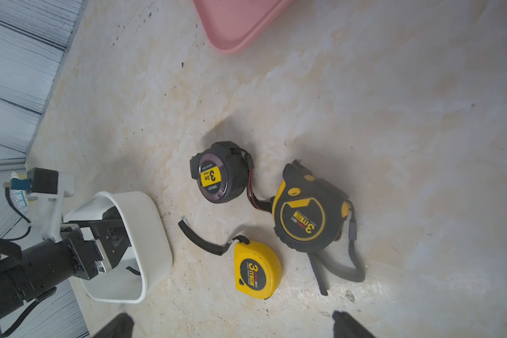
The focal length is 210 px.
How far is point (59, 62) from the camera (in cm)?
44.8
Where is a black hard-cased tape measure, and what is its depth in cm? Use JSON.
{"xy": [218, 166], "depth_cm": 21.8}
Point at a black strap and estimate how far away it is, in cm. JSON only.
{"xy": [216, 249], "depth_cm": 29.0}
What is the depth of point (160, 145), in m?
0.32
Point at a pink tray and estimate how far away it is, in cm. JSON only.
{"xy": [235, 17], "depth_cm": 21.2}
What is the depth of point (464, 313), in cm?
16.5
